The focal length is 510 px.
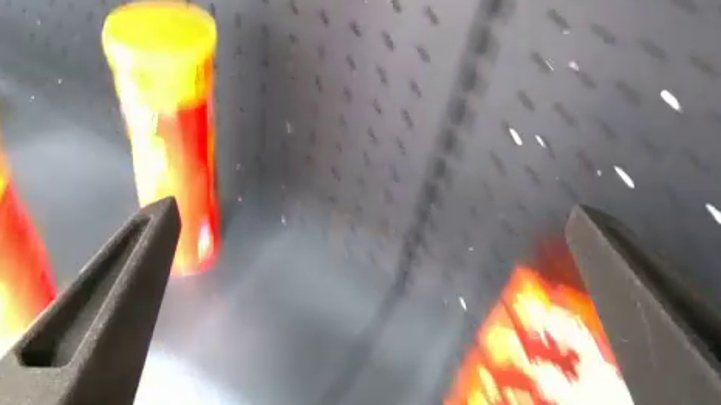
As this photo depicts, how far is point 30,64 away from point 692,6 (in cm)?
61.9

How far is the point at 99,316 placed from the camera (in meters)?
0.079

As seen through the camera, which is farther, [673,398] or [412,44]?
[412,44]

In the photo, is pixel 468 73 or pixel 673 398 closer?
pixel 673 398

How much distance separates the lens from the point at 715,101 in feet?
0.978

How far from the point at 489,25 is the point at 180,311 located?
327 millimetres

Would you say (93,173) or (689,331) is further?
(93,173)

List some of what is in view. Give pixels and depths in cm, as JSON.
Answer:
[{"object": "brown box", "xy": [545, 356], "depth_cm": 30.6}, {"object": "back can", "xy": [166, 124], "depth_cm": 36.5}]

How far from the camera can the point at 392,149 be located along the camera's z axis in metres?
0.405

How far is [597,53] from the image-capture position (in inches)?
12.31

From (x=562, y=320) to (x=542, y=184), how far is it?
105mm

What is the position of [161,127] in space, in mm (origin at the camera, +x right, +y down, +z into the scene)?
(-144, -54, 366)

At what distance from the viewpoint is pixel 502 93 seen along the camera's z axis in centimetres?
34.8

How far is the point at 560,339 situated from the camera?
0.297 metres

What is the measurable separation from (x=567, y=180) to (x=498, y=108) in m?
0.067

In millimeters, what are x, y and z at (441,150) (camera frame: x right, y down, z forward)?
(60, -38, 387)

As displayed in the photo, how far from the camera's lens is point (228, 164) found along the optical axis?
496 mm

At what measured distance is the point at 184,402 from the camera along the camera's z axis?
0.367 meters
